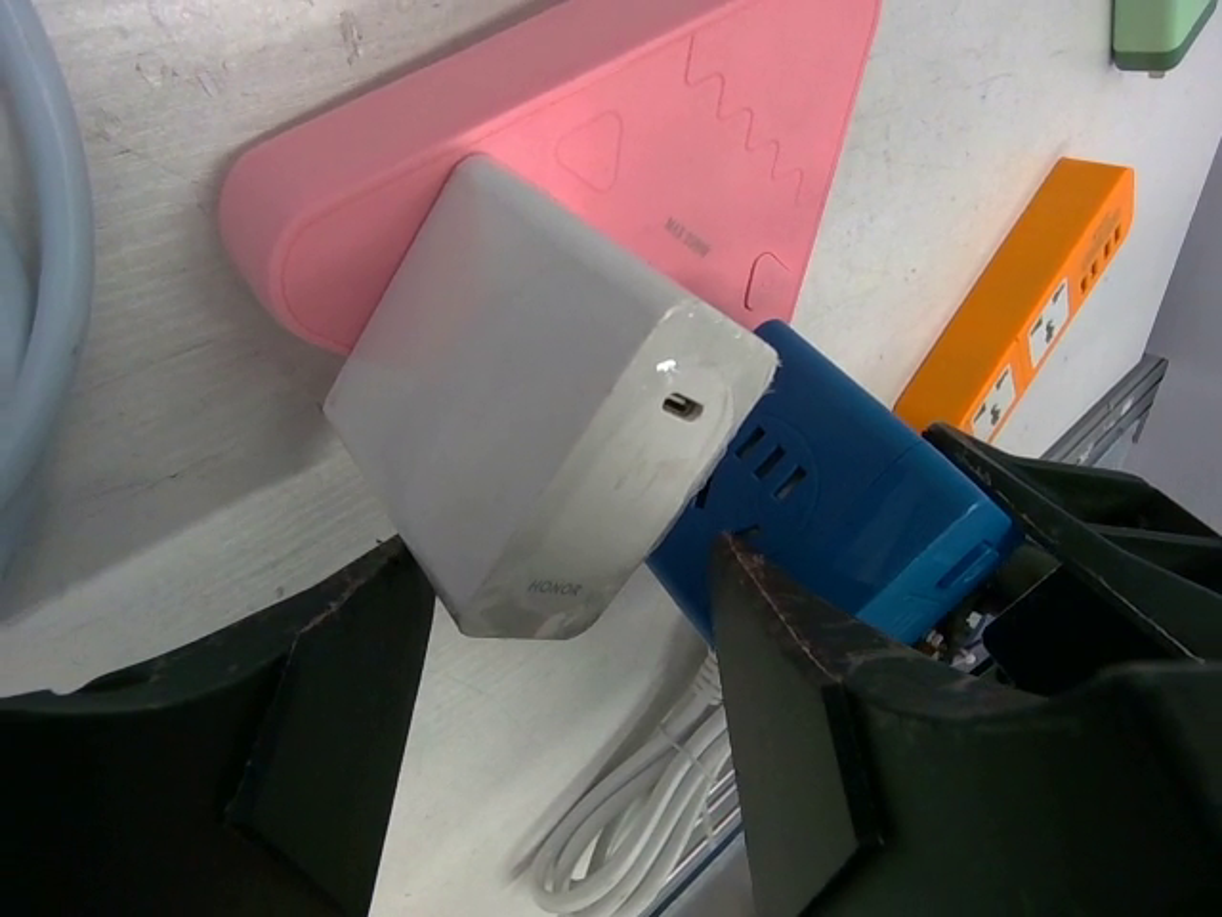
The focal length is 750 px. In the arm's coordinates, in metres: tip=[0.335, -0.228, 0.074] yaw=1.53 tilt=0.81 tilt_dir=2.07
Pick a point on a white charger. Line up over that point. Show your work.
White charger: at (537, 400)
Going straight down, the gripper lands at: (425, 451)
Error right in the picture ≈ -0.018 m (measured parallel to the ground, though from here the point appears right of the landing spot)
Error up in the picture ≈ 0.043 m
Picture right, in the arm's axes = (cos(yaw), sin(yaw)) = (cos(1.53), sin(1.53)) = (0.041, 0.999)
Picture up, in the arm's axes = (-sin(yaw), cos(yaw)) = (-0.999, 0.041)
Move = error right * picture right + error up * picture up = -0.018 * (0.041, 0.999) + 0.043 * (-0.999, 0.041) = (-0.044, -0.016) m
Target = tip + move = (0.335, -0.228) + (-0.044, -0.016) = (0.291, -0.244) m
Length of the move = sqrt((-0.044)^2 + (-0.016)^2) = 0.047 m
Lined up before the move (within 0.02 m)? 0.047 >= 0.02, so no
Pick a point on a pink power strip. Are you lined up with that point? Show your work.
Pink power strip: at (684, 123)
Going straight down, the gripper lands at: (425, 451)
Error right in the picture ≈ 0.038 m
Error up in the picture ≈ 0.075 m
Picture right, in the arm's axes = (cos(yaw), sin(yaw)) = (cos(1.53), sin(1.53)) = (0.041, 0.999)
Picture up, in the arm's axes = (-sin(yaw), cos(yaw)) = (-0.999, 0.041)
Move = error right * picture right + error up * picture up = 0.038 * (0.041, 0.999) + 0.075 * (-0.999, 0.041) = (-0.073, 0.041) m
Target = tip + move = (0.335, -0.228) + (-0.073, 0.041) = (0.262, -0.187) m
Length of the move = sqrt((-0.073)^2 + 0.041^2) = 0.084 m
Lined up (within 0.02 m)? 0.084 >= 0.02, so no
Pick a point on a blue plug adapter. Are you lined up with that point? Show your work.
Blue plug adapter: at (825, 482)
Going straight down, the gripper lands at: (425, 451)
Error right in the picture ≈ 0.038 m
Error up in the picture ≈ 0.015 m (measured parallel to the ground, though from here the point appears below the landing spot)
Picture right, in the arm's axes = (cos(yaw), sin(yaw)) = (cos(1.53), sin(1.53)) = (0.041, 0.999)
Picture up, in the arm's axes = (-sin(yaw), cos(yaw)) = (-0.999, 0.041)
Move = error right * picture right + error up * picture up = 0.038 * (0.041, 0.999) + 0.015 * (-0.999, 0.041) = (-0.013, 0.039) m
Target = tip + move = (0.335, -0.228) + (-0.013, 0.039) = (0.322, -0.189) m
Length of the move = sqrt((-0.013)^2 + 0.039^2) = 0.041 m
Lined up (within 0.02 m)? 0.041 >= 0.02, so no
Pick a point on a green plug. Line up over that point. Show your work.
Green plug: at (1156, 33)
Going straight down, the gripper lands at: (425, 451)
Error right in the picture ≈ 0.358 m
Error up in the picture ≈ 0.094 m
Picture right, in the arm's axes = (cos(yaw), sin(yaw)) = (cos(1.53), sin(1.53)) = (0.041, 0.999)
Picture up, in the arm's axes = (-sin(yaw), cos(yaw)) = (-0.999, 0.041)
Move = error right * picture right + error up * picture up = 0.358 * (0.041, 0.999) + 0.094 * (-0.999, 0.041) = (-0.079, 0.361) m
Target = tip + move = (0.335, -0.228) + (-0.079, 0.361) = (0.256, 0.133) m
Length of the move = sqrt((-0.079)^2 + 0.361^2) = 0.370 m
Lined up before the move (within 0.02 m)? 0.370 >= 0.02, so no
